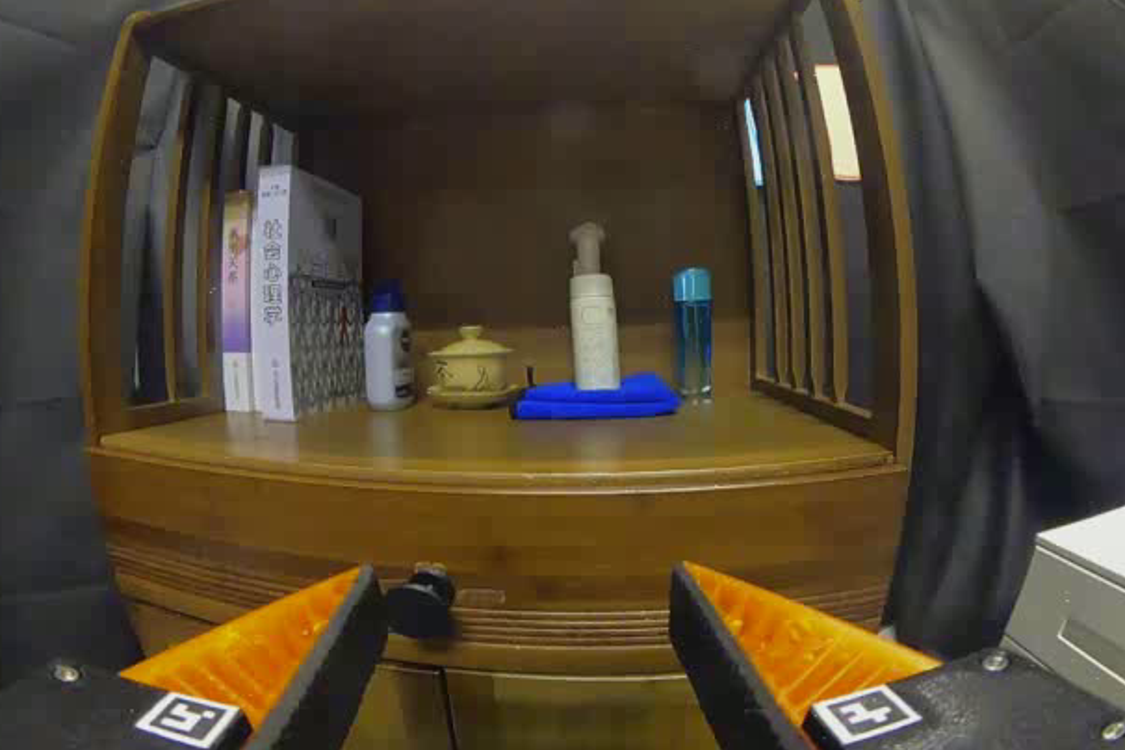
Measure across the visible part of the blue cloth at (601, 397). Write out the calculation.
True span ≈ 13.0 cm
Opposite edges: (514, 406), (673, 391)
Apparent span = √((673 - 514)² + (406 - 391)²) = 160 px
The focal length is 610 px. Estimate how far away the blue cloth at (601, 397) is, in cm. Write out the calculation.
Depth = focal length · true span / apparent span = 610 · 13.0 / 160 = 49.6 cm
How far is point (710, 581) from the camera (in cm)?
12.8
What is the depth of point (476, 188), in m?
0.674
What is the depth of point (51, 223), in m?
0.780
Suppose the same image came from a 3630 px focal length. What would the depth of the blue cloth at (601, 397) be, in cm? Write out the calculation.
Depth = focal length · true span / apparent span = 3630 · 13.0 / 160 = 294.9 cm
